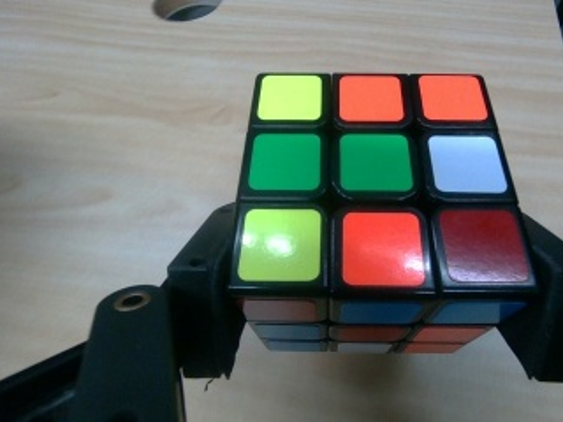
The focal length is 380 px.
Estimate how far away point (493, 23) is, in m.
0.241
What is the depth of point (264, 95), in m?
0.084
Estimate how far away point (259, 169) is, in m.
0.074
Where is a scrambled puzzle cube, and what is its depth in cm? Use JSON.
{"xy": [377, 174], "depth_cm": 7.3}
